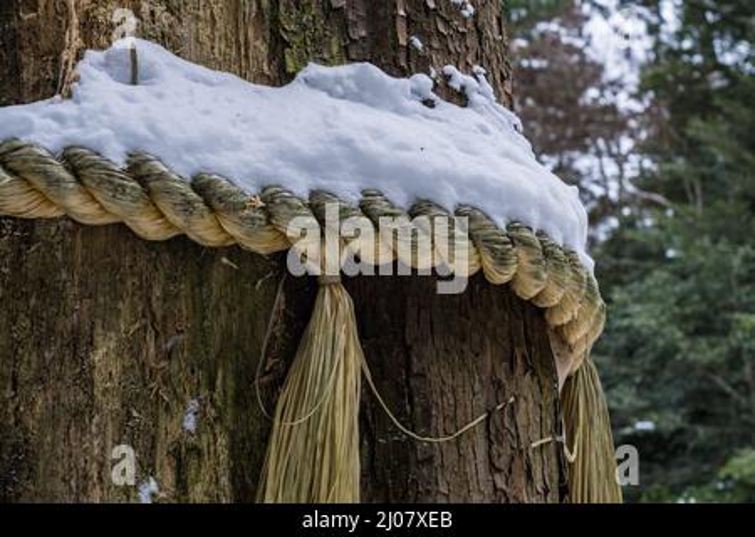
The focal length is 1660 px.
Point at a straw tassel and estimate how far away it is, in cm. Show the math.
Location: (319, 410)
Edges: (304, 502), (339, 281)
Apparent size = √((339 - 304)² + (502 - 281)²) = 224 px
Real size ≈ 32.0 cm
Depth = focal length × real size / apparent size = 1660 × 32.0 / 224 = 237.1 cm
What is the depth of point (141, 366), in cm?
235.6
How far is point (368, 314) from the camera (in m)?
2.504
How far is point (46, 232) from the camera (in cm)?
239.7
